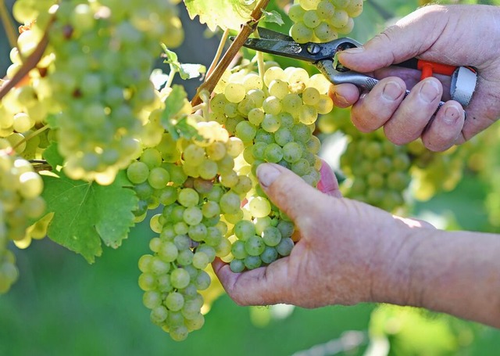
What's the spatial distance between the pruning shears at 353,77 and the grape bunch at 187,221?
Around 7.0 in

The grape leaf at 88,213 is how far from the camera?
Around 24.4 in

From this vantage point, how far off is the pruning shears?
Around 27.5 in

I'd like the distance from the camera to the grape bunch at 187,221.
Around 23.9 in

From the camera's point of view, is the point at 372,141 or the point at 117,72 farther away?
The point at 372,141

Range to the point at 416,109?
Around 28.0 in

